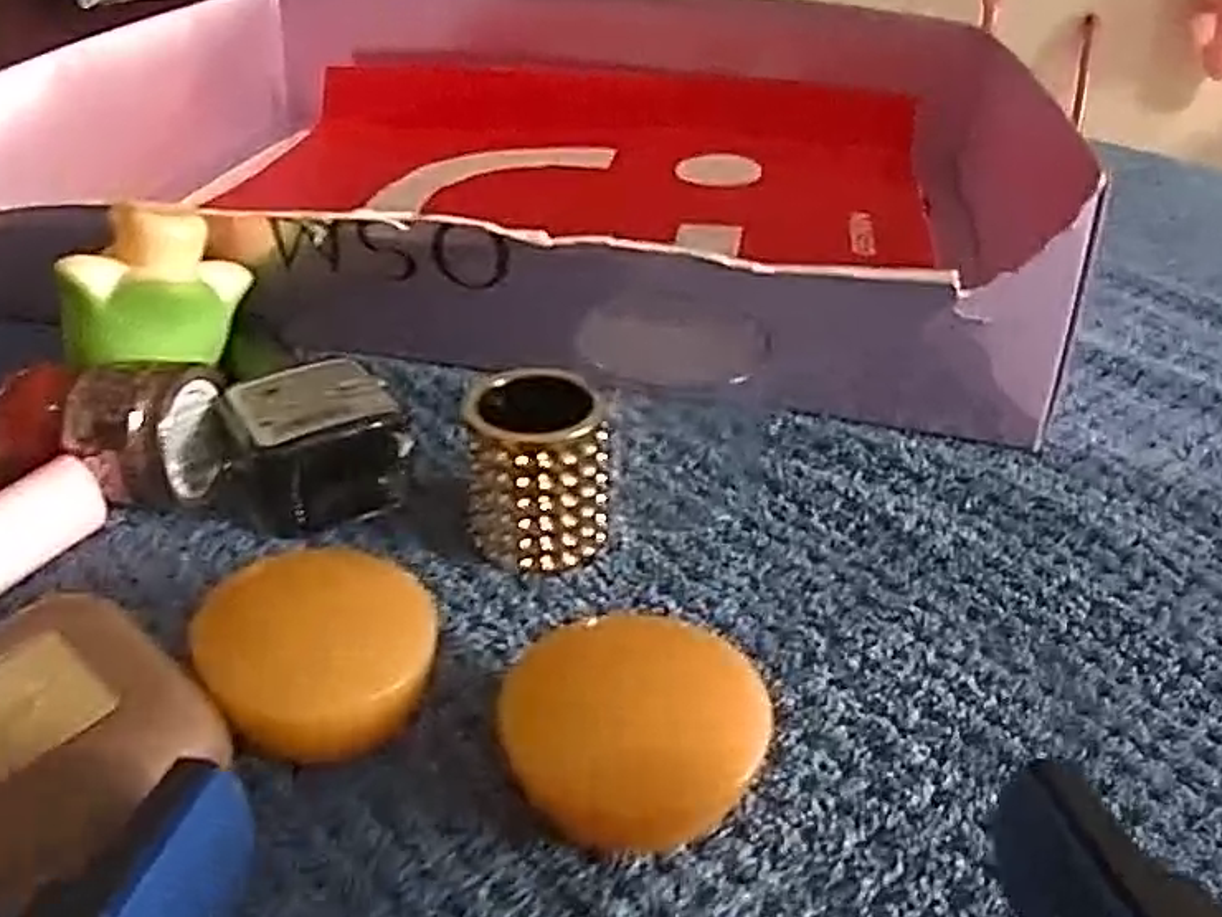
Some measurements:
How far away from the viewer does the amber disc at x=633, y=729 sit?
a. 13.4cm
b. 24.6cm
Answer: a
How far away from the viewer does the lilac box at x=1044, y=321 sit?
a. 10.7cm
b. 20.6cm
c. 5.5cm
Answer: b
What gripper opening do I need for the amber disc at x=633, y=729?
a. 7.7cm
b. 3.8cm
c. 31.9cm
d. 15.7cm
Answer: b
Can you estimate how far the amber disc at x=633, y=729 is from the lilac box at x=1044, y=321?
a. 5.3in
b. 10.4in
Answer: a
